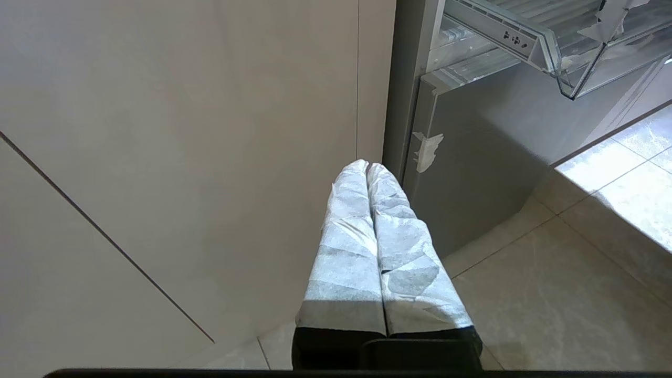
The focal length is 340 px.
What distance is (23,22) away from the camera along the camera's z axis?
32.4cm

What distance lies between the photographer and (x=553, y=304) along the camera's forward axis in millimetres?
1114

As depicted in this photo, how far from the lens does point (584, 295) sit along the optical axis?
1122mm

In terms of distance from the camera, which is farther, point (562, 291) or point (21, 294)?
point (562, 291)

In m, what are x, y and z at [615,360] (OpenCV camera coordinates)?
(0.821, 0.498, 1.008)

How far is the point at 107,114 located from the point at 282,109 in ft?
0.766

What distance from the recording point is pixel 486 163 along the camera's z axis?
0.838m

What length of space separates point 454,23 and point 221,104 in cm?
41.0

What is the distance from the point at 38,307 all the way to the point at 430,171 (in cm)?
76.8

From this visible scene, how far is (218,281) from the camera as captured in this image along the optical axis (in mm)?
788

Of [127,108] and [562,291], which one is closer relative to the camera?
[127,108]

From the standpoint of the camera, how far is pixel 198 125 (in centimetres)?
48.9

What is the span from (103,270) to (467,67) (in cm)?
73.5

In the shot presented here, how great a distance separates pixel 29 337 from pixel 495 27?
962 mm

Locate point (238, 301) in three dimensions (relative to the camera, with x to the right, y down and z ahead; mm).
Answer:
(-261, 288, 900)

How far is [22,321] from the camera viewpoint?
592 millimetres

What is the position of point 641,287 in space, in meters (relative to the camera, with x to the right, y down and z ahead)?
(1.001, 0.315, 1.125)

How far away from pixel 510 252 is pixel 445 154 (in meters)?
0.716

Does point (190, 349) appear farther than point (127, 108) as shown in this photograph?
Yes

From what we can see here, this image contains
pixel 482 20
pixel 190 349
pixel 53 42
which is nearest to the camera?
pixel 53 42

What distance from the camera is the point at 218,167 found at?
0.557 meters

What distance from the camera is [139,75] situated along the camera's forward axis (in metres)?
0.404

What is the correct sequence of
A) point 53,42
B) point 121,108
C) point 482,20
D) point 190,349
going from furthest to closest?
point 190,349, point 482,20, point 121,108, point 53,42
